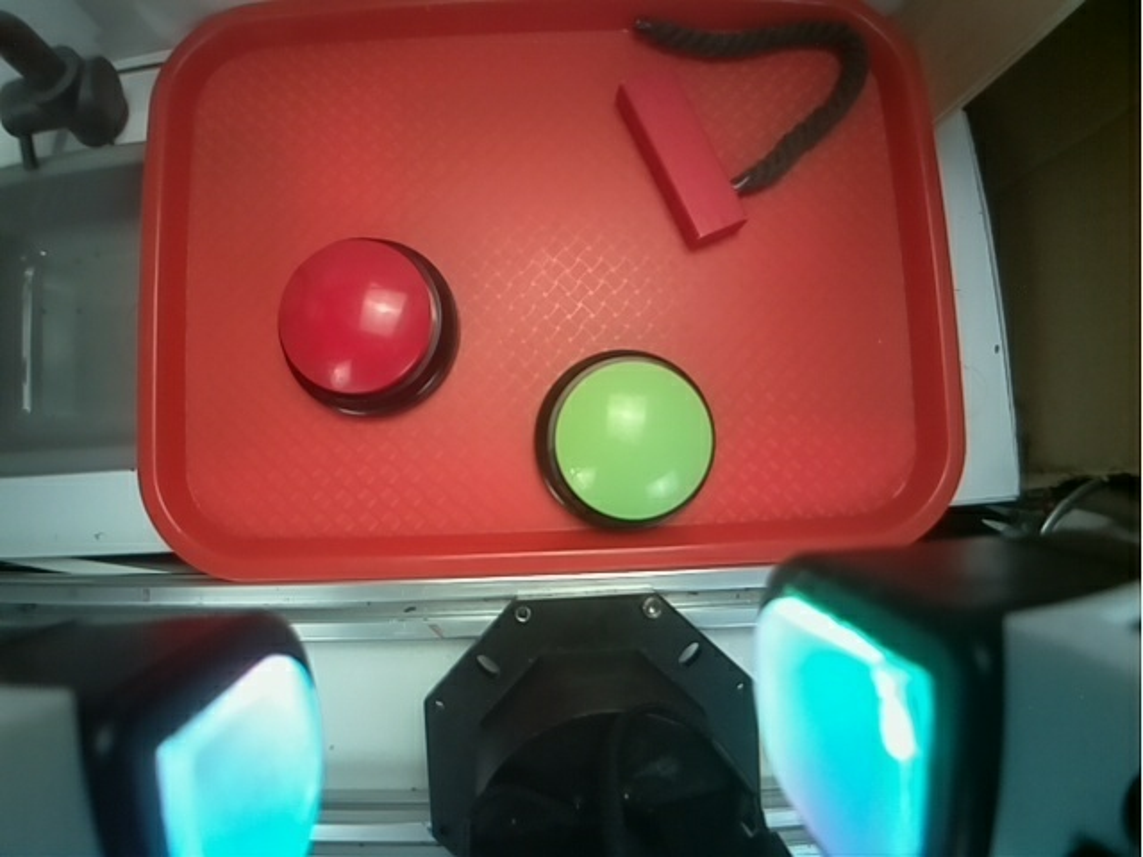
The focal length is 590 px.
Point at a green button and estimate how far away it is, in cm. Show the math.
Position in the image: (631, 436)
Opposite edges: (536, 440), (715, 440)
Size in the image = 715 - 536 = 179 px
Physical size ≈ 8.1 cm
Depth = focal length × physical size / size in the image = 590 × 8.1 / 179 = 26.7 cm
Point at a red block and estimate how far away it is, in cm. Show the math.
Position in the image: (679, 161)
Opposite edges: (651, 170), (710, 140)
Size in the image = √((710 - 651)² + (170 - 140)²) = 66 px
Physical size ≈ 3.3 cm
Depth = focal length × physical size / size in the image = 590 × 3.3 / 66 = 29.5 cm
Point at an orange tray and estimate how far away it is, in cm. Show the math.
Position in the image: (536, 534)
Opposite edges: (141, 291), (951, 291)
Size in the image = 951 - 141 = 810 px
Physical size ≈ 41.0 cm
Depth = focal length × physical size / size in the image = 590 × 41.0 / 810 = 29.9 cm
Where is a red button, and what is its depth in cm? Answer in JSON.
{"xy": [361, 320], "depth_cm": 26.3}
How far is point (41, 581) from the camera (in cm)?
29.1
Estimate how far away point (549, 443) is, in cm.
27.0
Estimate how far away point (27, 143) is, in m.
0.30
